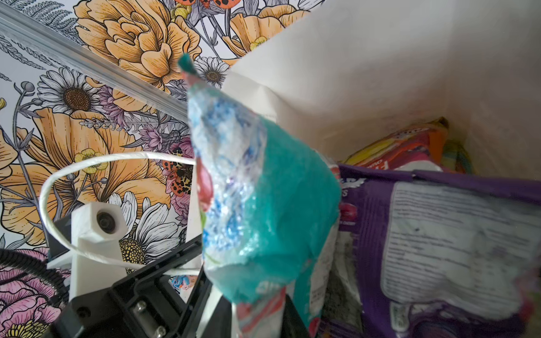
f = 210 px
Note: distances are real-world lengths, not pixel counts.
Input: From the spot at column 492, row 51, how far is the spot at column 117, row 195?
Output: 66.7cm
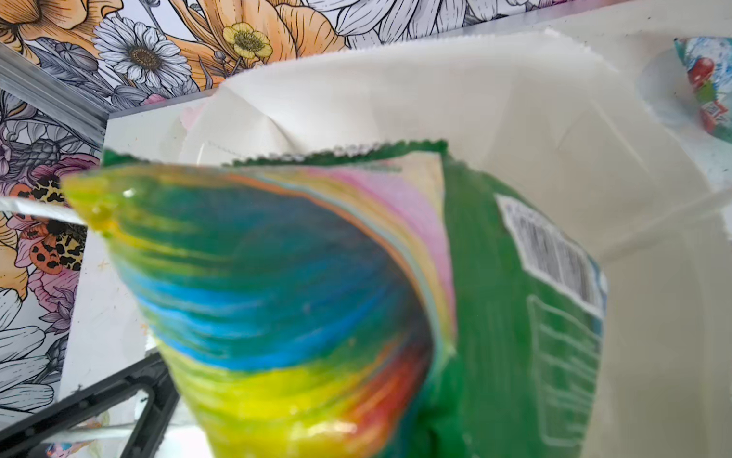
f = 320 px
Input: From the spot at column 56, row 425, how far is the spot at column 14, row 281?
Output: 56.0cm
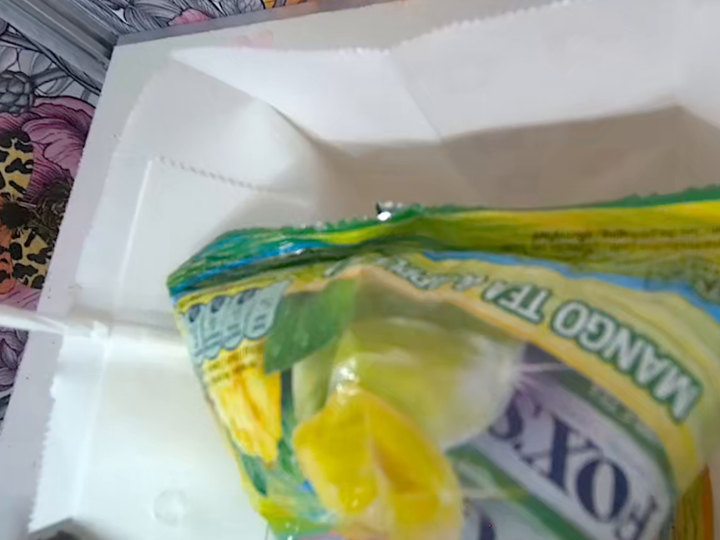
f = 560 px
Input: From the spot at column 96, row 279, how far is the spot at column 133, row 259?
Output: 0.9cm
